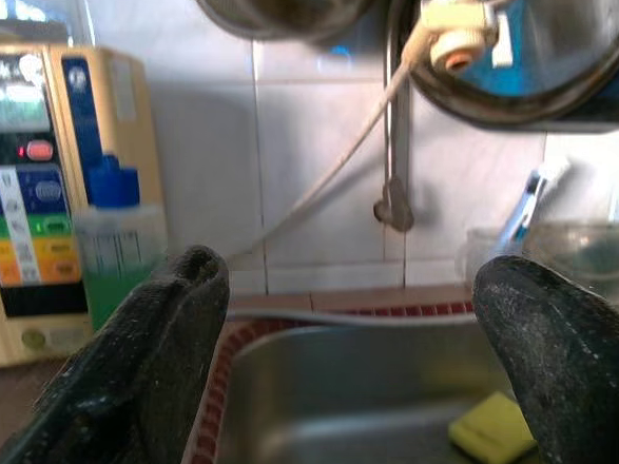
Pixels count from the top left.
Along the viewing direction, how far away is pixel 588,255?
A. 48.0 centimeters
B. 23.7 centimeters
A
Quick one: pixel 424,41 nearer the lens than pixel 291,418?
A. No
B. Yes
B
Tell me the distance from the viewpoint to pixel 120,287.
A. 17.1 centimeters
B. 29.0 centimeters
B
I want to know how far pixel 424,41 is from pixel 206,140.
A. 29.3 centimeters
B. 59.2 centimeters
A
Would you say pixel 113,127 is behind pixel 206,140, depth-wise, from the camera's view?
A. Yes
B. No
B
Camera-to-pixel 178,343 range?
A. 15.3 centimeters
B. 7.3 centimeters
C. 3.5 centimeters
B
